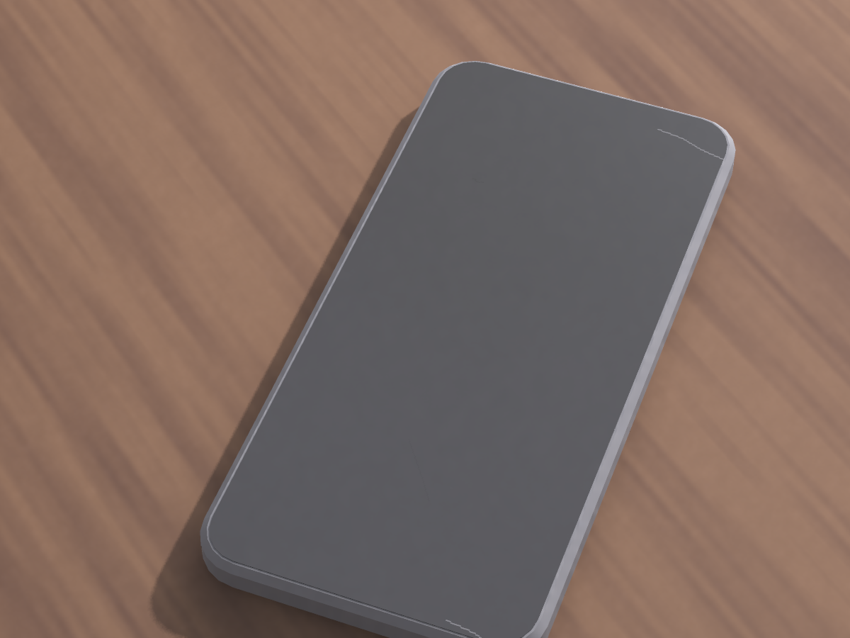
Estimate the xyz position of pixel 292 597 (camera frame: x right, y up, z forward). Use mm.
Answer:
(-26, -56, 462)

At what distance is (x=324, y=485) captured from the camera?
1.558 feet

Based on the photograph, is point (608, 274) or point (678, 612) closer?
point (678, 612)

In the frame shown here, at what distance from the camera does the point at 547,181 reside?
0.526 m

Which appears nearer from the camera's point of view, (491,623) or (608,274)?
(491,623)

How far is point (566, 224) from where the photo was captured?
1.700 feet

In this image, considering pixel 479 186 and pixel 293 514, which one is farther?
pixel 479 186

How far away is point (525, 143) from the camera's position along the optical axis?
53.4 centimetres

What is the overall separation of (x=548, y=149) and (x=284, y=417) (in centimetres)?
9.5

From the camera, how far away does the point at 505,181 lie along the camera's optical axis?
1.728 ft

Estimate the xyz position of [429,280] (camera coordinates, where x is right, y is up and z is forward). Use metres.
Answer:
(0.001, 0.008, 0.509)

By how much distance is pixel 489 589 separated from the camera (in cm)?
45.9

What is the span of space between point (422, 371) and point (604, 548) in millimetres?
55

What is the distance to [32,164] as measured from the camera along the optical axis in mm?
543

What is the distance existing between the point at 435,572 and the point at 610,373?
0.202ft

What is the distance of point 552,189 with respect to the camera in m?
0.525

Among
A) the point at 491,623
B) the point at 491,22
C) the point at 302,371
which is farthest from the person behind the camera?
the point at 491,22

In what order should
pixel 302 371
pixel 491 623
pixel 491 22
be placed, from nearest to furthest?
pixel 491 623
pixel 302 371
pixel 491 22

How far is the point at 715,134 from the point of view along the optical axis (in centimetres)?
53.5

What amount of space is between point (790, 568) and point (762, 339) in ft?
0.194

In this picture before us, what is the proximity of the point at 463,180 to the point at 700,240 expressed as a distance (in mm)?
55

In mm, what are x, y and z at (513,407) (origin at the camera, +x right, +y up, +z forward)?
(19, -19, 487)

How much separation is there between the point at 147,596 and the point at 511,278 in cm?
10.7
